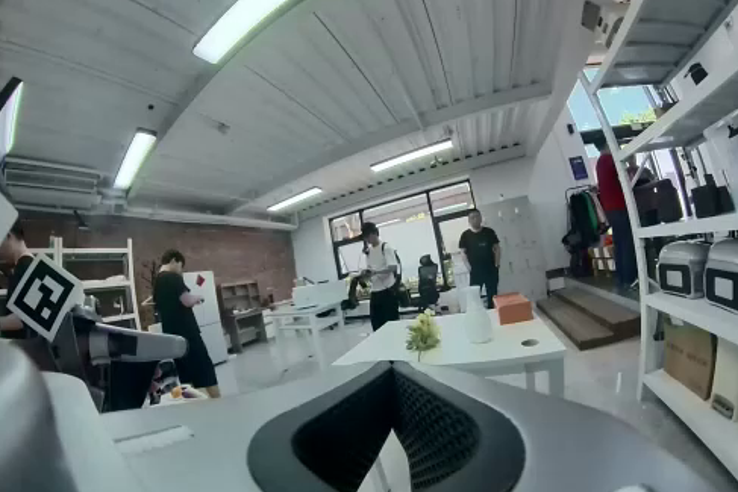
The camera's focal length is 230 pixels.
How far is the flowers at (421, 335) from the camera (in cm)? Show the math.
True size ≈ 14.5 cm
Opposite edges: (407, 348), (435, 323)
Size in the image = √((435 - 407)² + (348 - 323)²) = 38 px
Depth = focal length × true size / size in the image = 230 × 14.5 / 38 = 87.8 cm
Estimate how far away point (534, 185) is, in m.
3.776
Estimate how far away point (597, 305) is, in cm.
196.5
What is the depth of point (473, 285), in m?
2.873
